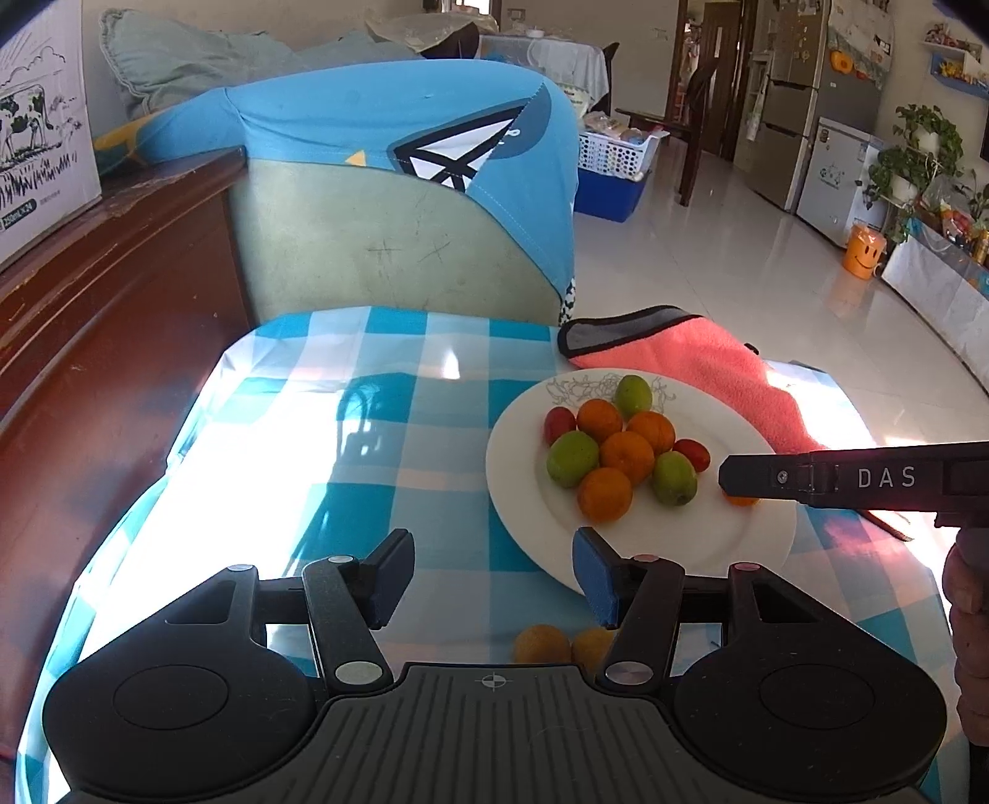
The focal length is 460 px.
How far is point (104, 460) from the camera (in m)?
0.216
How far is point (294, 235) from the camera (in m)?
0.372
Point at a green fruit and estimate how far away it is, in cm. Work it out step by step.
Position in the image: (572, 456)
Edges: (551, 477), (592, 438)
Apparent size = sqrt((592 - 551)^2 + (477 - 438)^2) = 57 px
Real size: about 3.4 cm
Distance from the camera = focal length * real size / apparent size = 460 * 3.4 / 57 = 27.4 cm
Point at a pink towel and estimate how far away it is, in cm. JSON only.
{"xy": [667, 341], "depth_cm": 37.6}
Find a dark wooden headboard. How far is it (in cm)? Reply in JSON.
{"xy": [122, 311], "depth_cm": 22.0}
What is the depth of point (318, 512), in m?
0.259
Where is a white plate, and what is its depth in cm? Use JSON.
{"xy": [709, 534], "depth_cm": 25.1}
